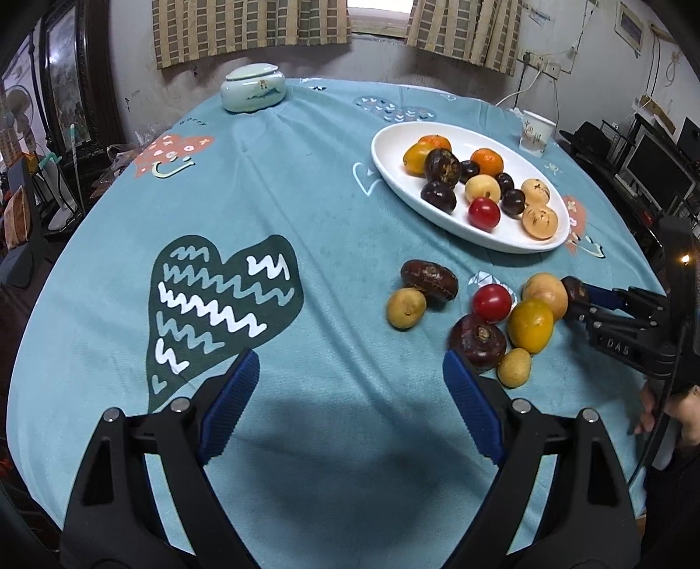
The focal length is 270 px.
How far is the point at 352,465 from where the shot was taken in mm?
127

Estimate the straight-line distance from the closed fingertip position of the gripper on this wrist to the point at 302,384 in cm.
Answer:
4.9

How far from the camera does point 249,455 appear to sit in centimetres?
12.5

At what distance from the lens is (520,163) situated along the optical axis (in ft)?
1.029

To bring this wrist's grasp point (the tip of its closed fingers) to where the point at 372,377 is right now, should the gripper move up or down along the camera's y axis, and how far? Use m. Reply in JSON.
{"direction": "down", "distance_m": 0.026}

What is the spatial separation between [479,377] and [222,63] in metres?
1.356

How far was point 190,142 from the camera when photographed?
1.113 feet

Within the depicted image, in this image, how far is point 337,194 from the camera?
0.871 ft

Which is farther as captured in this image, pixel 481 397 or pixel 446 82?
pixel 446 82

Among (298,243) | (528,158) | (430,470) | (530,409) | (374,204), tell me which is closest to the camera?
(530,409)

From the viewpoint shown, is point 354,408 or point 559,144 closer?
point 354,408

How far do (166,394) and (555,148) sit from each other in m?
0.770

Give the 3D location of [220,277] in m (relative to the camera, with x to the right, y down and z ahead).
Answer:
(-0.103, 0.000, 0.197)

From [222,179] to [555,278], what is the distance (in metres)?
0.360

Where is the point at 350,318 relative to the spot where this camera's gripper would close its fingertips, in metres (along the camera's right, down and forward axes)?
(0.001, -0.006, 0.053)

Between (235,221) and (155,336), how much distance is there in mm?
128

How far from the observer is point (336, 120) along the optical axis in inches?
15.16

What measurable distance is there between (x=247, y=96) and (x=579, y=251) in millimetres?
584

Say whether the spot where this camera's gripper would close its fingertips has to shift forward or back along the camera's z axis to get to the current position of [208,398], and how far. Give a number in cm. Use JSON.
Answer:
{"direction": "back", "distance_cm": 5.6}

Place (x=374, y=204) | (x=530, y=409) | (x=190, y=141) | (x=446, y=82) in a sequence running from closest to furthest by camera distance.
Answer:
(x=530, y=409)
(x=374, y=204)
(x=190, y=141)
(x=446, y=82)

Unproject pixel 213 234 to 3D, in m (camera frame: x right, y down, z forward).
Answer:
(-0.125, -0.039, 0.223)

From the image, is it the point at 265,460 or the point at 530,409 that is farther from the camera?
the point at 265,460

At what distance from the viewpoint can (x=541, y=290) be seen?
0.181 meters

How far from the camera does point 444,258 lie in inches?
8.78

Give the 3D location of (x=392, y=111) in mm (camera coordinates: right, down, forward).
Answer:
(83, -321, 445)

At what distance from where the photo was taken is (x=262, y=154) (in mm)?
308

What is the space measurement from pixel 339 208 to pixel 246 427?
0.667 ft
